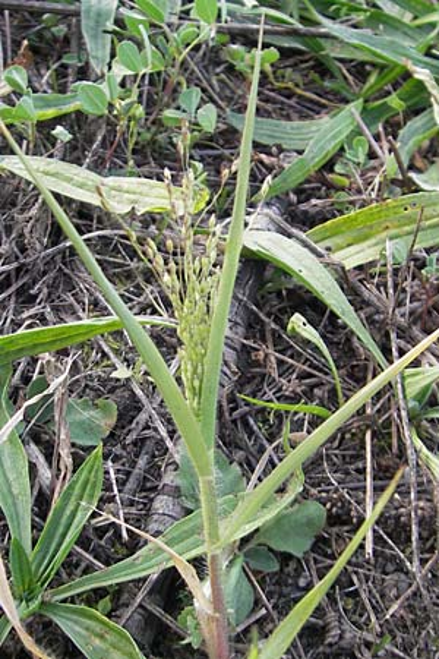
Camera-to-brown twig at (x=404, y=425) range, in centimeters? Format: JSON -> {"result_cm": 51.5}
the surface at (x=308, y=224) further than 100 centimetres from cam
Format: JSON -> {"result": false}
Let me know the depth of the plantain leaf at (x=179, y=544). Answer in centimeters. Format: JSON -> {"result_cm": 47.5}
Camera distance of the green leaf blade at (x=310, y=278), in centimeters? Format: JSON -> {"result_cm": 55.1}
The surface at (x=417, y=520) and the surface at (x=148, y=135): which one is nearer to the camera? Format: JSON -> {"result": "surface at (x=417, y=520)"}
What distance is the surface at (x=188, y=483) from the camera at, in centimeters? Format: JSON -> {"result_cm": 49.2}
